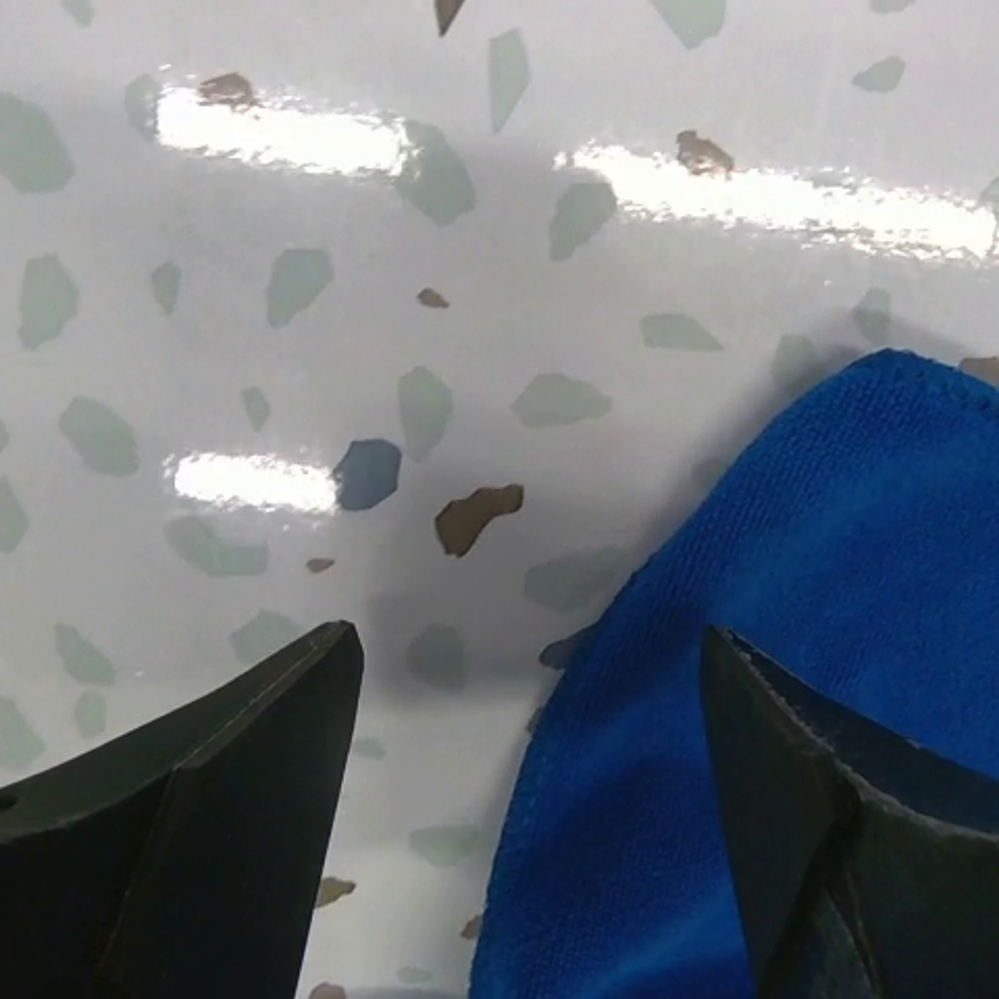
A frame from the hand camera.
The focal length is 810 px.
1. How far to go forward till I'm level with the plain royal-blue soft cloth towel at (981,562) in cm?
Approx. 1.8 centimetres.
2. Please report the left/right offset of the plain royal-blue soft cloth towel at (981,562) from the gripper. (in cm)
For the plain royal-blue soft cloth towel at (981,562): 9.1 centimetres to the right.
